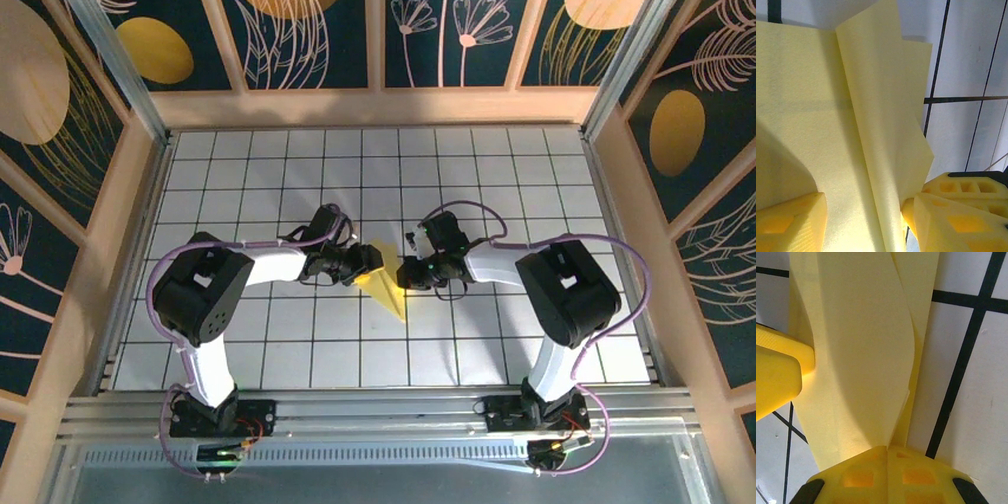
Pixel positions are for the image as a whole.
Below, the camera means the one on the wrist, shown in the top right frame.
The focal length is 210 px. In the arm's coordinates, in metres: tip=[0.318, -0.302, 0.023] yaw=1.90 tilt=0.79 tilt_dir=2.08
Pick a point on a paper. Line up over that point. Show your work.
Paper: at (803, 125)
Where the gripper would land: (847, 188)
Gap right in the image ≈ -0.020 m
Gap up in the image ≈ 0.037 m
Image right, in the arm's axes = (cos(yaw), sin(yaw)) = (cos(1.90), sin(1.90)) = (-0.323, 0.946)
Image up, in the arm's axes = (-sin(yaw), cos(yaw)) = (-0.946, -0.323)
Move = gap right × image right + gap up × image up = -0.020 × (-0.323, 0.946) + 0.037 × (-0.946, -0.323) = (-0.029, -0.031) m
Target = tip + move = (0.318, -0.302) + (-0.029, -0.031) = (0.289, -0.333) m
Distance to move = √((-0.029)² + (-0.031)²) = 0.042 m
Lined up already (within 0.02 m)? 0.042 ≥ 0.02, so no
